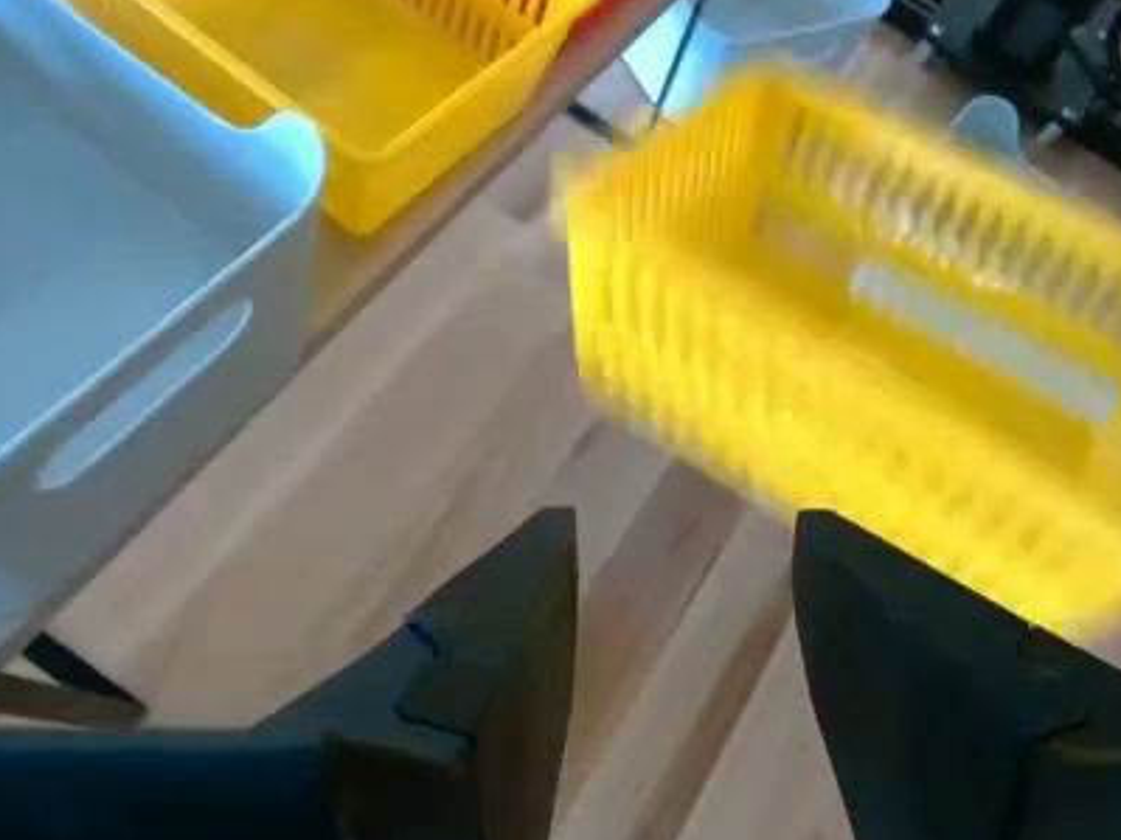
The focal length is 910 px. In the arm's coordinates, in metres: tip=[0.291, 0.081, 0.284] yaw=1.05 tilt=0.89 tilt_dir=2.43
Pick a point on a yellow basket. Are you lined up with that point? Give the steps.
Yellow basket: pixel (361, 4)
Where the gripper would land, going straight down: (474, 804)
Offset right in the picture: about -0.083 m
Offset up in the picture: about 0.289 m
Picture right, in the arm's axes = (cos(yaw), sin(yaw)) = (cos(1.05), sin(1.05)) = (0.498, 0.867)
Picture up, in the arm's axes = (-sin(yaw), cos(yaw)) = (-0.867, 0.498)
Move = offset right * picture right + offset up * picture up = -0.083 * (0.498, 0.867) + 0.289 * (-0.867, 0.498) = (-0.292, 0.072) m
Goal = tip + move = (0.291, 0.081) + (-0.292, 0.072) = (-0.001, 0.153) m
Distance to move = sqrt((-0.292)^2 + 0.072^2) = 0.301 m
Lined up (within 0.02 m)? 0.301 >= 0.02, so no
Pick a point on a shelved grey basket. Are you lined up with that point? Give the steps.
Shelved grey basket: pixel (15, 243)
Where the gripper would land, going straight down: (474, 804)
Offset right in the picture: about -0.162 m
Offset up in the picture: about 0.135 m
Picture right, in the arm's axes = (cos(yaw), sin(yaw)) = (cos(1.05), sin(1.05)) = (0.498, 0.867)
Picture up, in the arm's axes = (-sin(yaw), cos(yaw)) = (-0.867, 0.498)
Move = offset right * picture right + offset up * picture up = -0.162 * (0.498, 0.867) + 0.135 * (-0.867, 0.498) = (-0.198, -0.073) m
Goal = tip + move = (0.291, 0.081) + (-0.198, -0.073) = (0.093, 0.008) m
Distance to move = sqrt((-0.198)^2 + (-0.073)^2) = 0.211 m
Lined up (within 0.02 m)? 0.211 >= 0.02, so no
